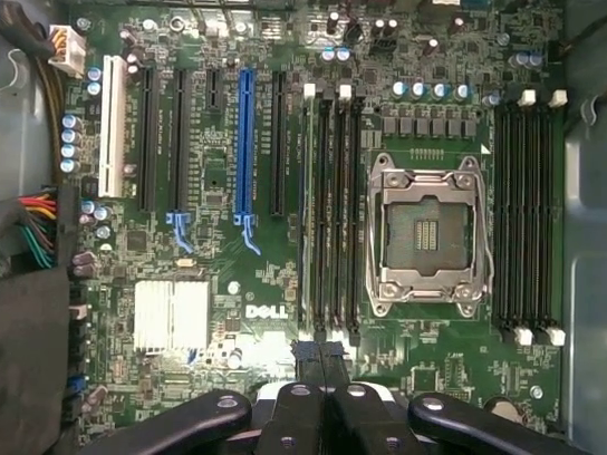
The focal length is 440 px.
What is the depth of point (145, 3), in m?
0.281
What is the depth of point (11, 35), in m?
0.218
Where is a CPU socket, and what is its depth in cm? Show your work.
Position in the image: (425, 238)
Endpoints: (429, 170), (429, 302)
Span in the image = 302 - 170 = 132 px
Actual span ≈ 8.5 cm
Distance = focal length × actual span / span in the image = 440 × 8.5 / 132 = 28.3 cm
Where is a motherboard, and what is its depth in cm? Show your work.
Position in the image: (314, 173)
Endpoints: (80, 220), (560, 210)
Span in the image = √((560 - 80)² + (220 - 210)²) = 480 px
Actual span ≈ 30.7 cm
Distance = focal length × actual span / span in the image = 440 × 30.7 / 480 = 28.1 cm
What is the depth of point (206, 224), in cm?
28.1
